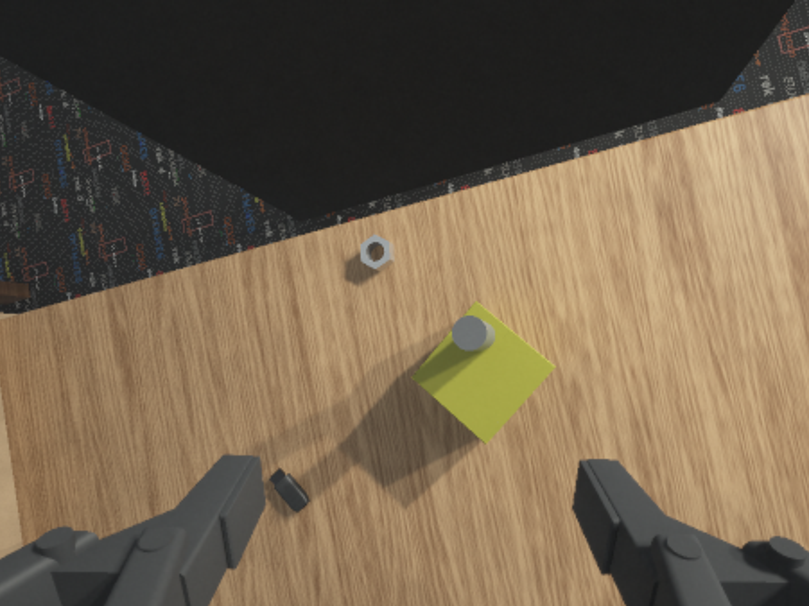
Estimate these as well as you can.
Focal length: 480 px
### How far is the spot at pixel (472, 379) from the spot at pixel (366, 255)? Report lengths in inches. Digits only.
6

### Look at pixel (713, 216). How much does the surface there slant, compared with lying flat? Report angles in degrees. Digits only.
0

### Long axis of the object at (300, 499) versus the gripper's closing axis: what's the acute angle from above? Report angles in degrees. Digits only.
44

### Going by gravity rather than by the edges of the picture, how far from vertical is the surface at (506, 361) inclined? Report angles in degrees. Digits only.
90

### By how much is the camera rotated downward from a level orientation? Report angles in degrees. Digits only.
74

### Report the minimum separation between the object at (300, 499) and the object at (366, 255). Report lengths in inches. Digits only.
8

